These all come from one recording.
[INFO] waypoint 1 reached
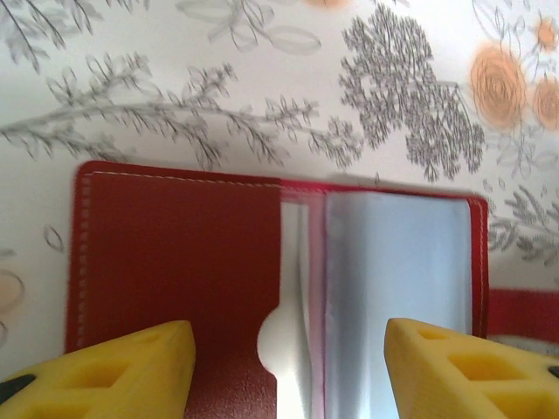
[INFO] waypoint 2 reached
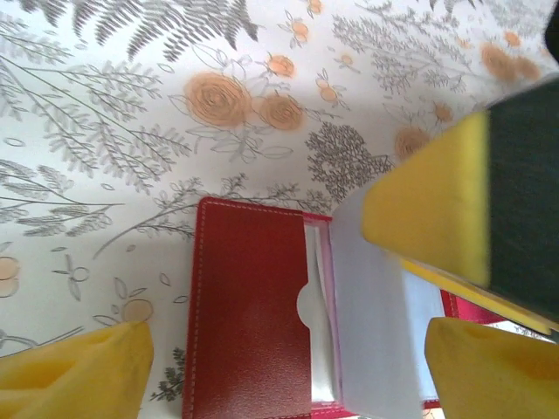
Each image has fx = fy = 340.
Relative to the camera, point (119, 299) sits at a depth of 15 cm.
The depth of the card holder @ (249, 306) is 16 cm.
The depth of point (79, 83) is 18 cm.
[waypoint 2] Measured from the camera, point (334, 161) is 22 cm away.
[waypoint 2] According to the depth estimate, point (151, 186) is 18 cm from the camera.
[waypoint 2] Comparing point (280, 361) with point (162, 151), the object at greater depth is point (162, 151).
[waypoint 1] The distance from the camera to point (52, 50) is 9 cm.
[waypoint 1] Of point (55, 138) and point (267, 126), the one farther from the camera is point (267, 126).
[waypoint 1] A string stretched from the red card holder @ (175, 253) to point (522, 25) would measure 20 cm.
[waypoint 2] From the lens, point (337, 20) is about 27 cm away.
